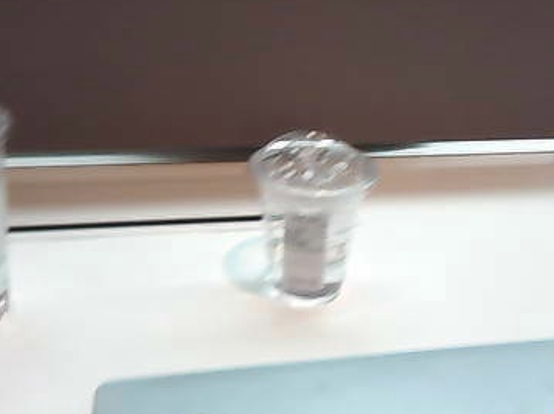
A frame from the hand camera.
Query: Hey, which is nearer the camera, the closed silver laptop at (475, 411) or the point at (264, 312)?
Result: That would be the closed silver laptop at (475, 411).
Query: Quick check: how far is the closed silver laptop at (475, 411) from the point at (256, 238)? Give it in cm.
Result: 26.7 cm or so.
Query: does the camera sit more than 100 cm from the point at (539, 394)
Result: nope
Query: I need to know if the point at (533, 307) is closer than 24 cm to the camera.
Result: nope
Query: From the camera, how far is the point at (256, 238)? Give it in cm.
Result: Approximately 63.2 cm.
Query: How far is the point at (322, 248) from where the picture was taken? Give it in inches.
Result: 20.2 in or so.
